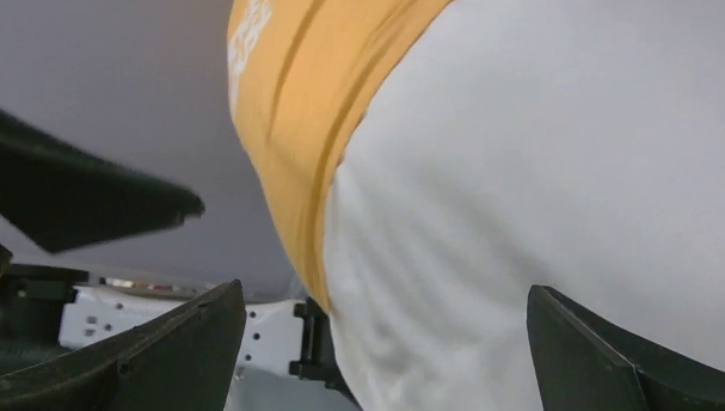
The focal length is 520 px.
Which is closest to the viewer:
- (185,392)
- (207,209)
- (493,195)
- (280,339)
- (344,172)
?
(185,392)

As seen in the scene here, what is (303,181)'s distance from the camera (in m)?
0.29

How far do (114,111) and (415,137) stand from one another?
0.46 m

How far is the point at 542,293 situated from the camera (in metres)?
0.13

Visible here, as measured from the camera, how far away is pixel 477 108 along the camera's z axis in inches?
8.34

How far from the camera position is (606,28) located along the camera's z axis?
18.7cm

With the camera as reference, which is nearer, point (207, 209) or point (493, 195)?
point (493, 195)

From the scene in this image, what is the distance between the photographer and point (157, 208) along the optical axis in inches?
8.36

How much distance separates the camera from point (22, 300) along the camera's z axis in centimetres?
43.1

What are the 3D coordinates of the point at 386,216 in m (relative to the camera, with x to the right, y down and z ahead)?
(0.012, 0.005, 0.241)

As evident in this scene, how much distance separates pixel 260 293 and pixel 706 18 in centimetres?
74.0

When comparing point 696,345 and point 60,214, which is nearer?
point 696,345

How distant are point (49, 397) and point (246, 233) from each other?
0.68 metres

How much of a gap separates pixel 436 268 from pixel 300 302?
0.24 metres

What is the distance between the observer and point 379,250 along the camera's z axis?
246 millimetres

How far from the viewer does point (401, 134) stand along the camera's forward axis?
235 mm

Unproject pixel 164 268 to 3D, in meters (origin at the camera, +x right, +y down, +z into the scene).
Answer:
(-0.275, 0.088, 0.744)

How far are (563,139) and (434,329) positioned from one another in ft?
0.32

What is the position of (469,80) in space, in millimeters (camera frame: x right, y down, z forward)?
(45, -52, 216)

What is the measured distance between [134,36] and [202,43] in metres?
0.06

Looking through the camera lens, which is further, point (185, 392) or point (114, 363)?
point (185, 392)

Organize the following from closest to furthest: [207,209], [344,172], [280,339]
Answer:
[344,172]
[280,339]
[207,209]

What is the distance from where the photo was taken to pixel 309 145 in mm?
284
